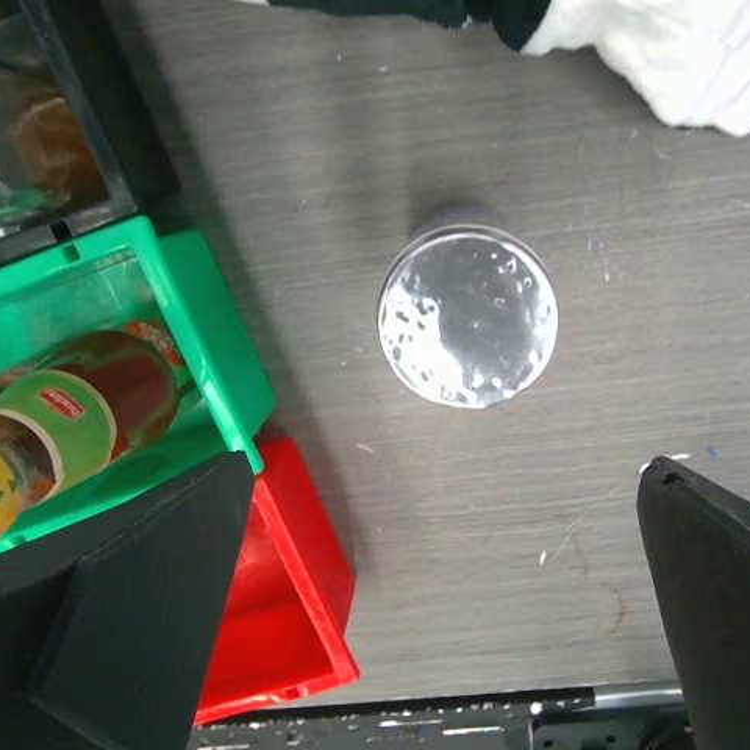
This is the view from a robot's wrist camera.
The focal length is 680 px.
Query: How far forward of the tool tip is the yellow-capped sauce bottle at [88, 407], along the tool axis?
Result: about 6.0 cm
Query: Please say if the yellow-capped sauce bottle at [88, 407] is on the left or right of the tool.
Result: left
